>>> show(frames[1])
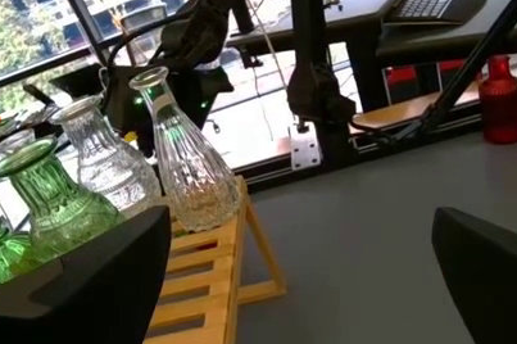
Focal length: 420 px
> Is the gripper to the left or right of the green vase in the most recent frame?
Right.
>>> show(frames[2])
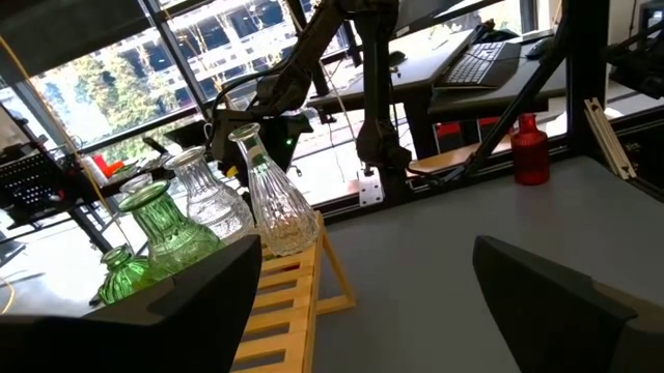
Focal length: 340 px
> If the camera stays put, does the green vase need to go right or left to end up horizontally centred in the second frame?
Right.
